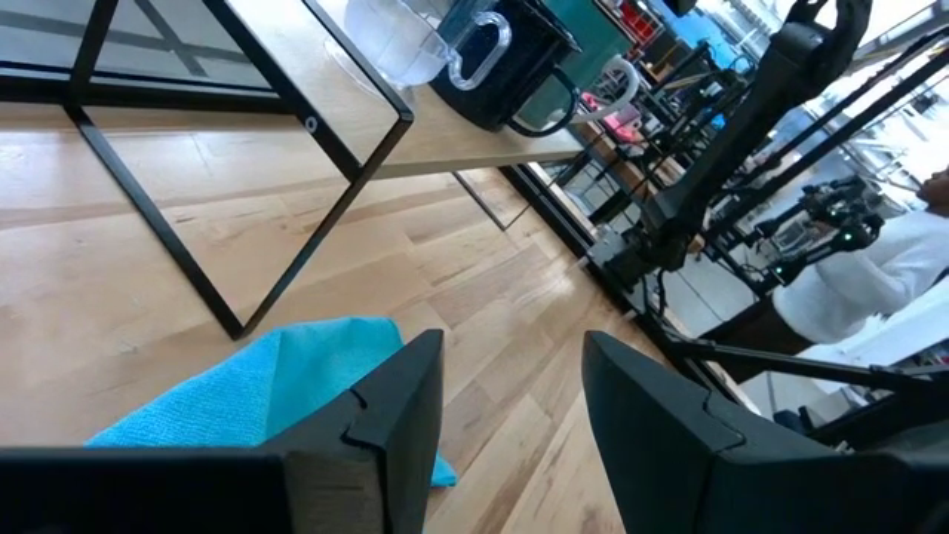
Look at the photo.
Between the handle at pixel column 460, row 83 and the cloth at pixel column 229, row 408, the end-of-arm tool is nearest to the cloth.
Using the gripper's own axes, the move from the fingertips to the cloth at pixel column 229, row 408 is 13.0 cm to the left, 8.4 cm down and 9.5 cm forward.
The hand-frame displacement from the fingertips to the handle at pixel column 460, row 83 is 2.1 cm to the left, 6.3 cm up and 21.3 cm forward.
